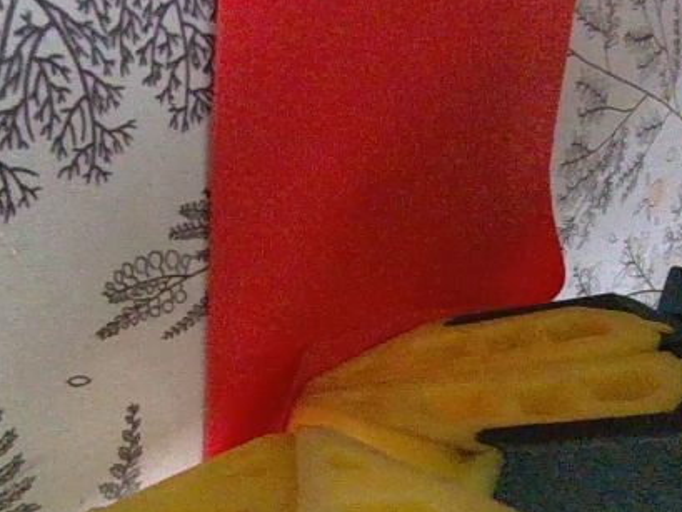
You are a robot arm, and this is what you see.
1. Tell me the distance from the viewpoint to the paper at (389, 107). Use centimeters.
Roughly 11.1 centimeters.
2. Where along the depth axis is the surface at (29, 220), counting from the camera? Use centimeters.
Roughly 7.4 centimeters.
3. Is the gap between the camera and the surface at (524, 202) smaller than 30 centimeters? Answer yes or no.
Yes.
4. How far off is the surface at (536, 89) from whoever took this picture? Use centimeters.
Roughly 14.1 centimeters.
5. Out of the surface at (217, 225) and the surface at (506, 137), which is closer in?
The surface at (217, 225).
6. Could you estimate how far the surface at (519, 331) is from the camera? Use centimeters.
Roughly 12.4 centimeters.
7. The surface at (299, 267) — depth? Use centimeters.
Roughly 10.5 centimeters.
